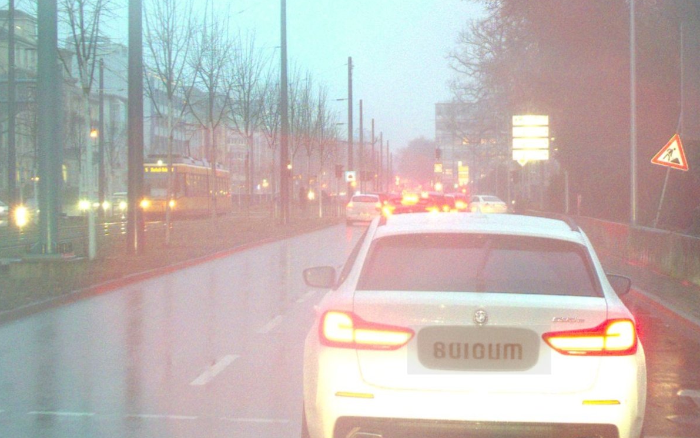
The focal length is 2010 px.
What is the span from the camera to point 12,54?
93.7 feet

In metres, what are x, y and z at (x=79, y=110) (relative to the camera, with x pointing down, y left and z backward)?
(-1.74, 4.36, -32.74)

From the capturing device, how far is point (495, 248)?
997cm

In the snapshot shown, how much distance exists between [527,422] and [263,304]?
140cm

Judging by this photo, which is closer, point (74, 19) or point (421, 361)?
point (421, 361)

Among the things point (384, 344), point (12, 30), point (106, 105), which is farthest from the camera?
point (106, 105)

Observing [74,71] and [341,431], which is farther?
[74,71]

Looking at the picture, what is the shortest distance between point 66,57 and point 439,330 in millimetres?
24134

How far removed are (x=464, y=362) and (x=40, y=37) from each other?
23.8 m

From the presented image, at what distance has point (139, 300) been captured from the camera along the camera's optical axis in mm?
32895

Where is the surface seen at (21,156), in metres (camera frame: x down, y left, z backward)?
(-1.00, 5.30, -32.75)

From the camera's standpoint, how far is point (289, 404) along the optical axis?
9.71 m

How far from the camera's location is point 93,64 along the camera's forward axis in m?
32.8

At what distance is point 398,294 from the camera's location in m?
9.73

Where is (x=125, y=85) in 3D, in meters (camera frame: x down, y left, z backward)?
(-2.15, 3.64, -32.80)

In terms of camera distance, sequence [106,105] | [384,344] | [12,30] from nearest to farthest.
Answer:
[384,344]
[12,30]
[106,105]

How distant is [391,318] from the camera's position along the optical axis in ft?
32.1

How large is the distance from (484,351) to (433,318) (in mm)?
291

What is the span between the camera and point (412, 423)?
9661mm

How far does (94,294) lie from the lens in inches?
1135

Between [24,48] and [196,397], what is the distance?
63.9 ft

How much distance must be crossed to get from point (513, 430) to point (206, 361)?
151 centimetres

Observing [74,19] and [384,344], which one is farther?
[74,19]
